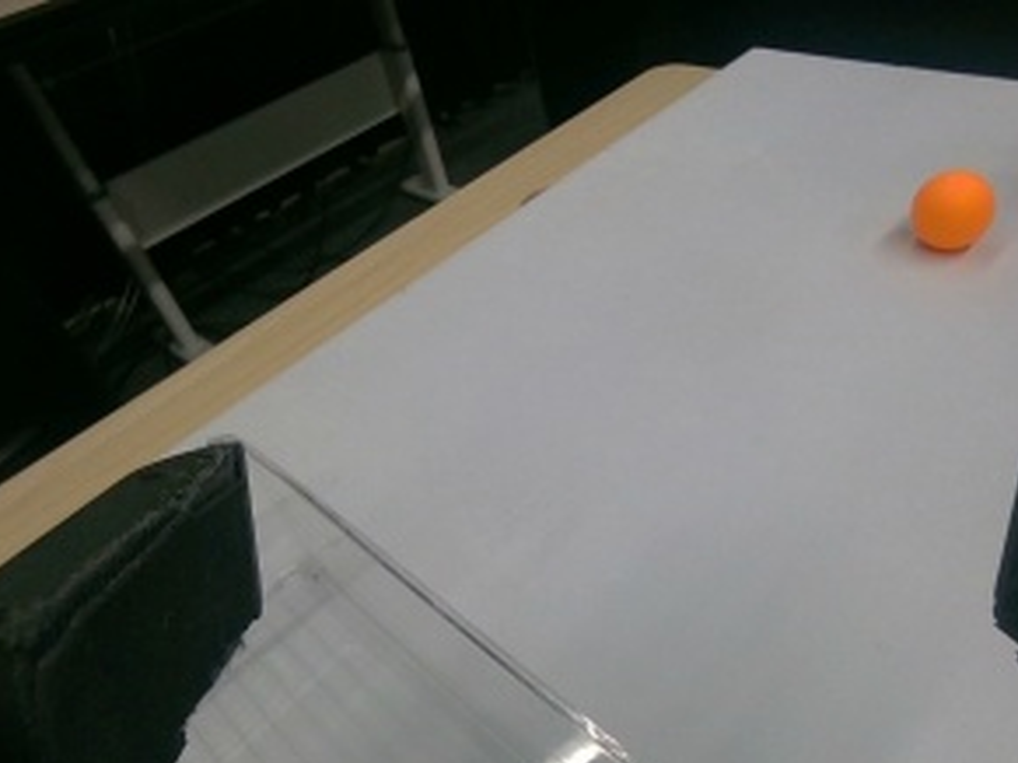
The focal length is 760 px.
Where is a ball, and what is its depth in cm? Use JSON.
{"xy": [956, 208], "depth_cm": 38.4}
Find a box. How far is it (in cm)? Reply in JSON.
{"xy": [397, 736], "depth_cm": 26.6}
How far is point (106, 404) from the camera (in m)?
1.350
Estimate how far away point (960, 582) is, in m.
0.273
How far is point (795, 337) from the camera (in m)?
0.381
